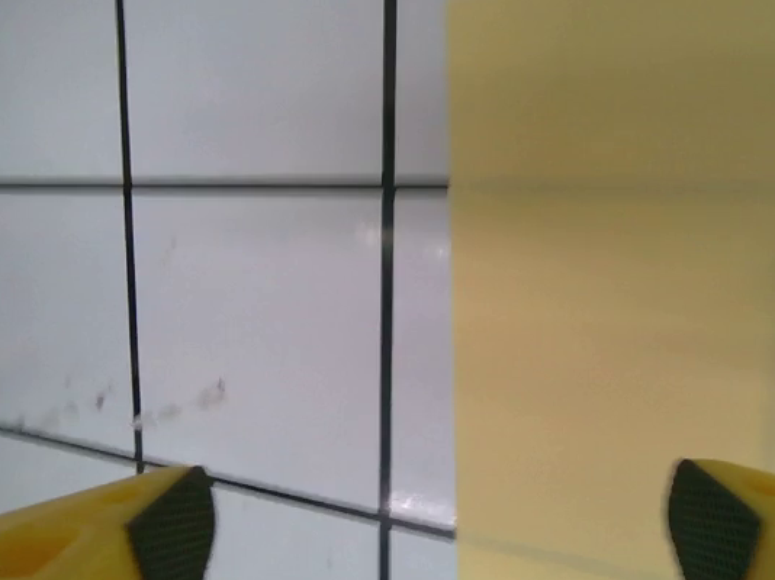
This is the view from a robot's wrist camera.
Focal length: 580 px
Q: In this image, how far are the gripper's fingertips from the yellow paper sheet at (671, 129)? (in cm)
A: 9.8
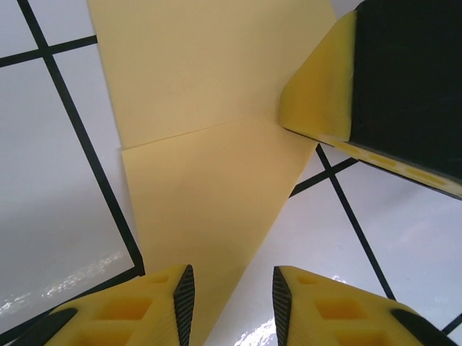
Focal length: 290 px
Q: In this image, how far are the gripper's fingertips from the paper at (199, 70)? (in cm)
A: 9.6
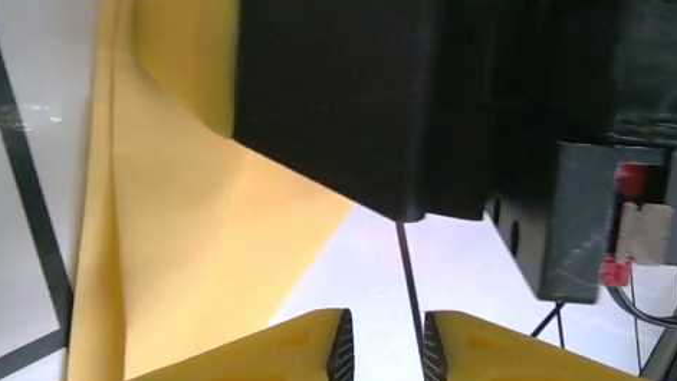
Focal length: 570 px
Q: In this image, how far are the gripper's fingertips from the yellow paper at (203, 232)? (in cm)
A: 6.0
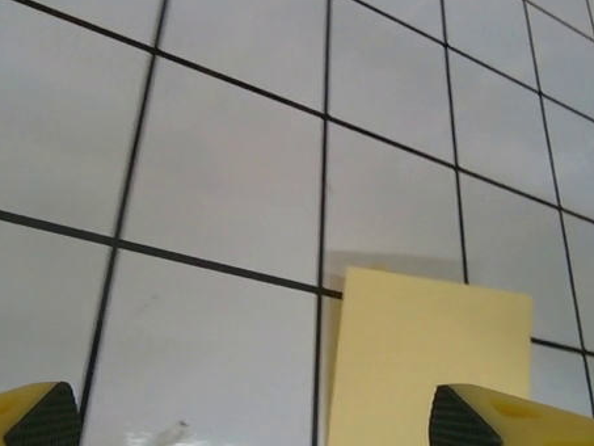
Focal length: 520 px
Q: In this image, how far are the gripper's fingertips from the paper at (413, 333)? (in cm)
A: 18.5
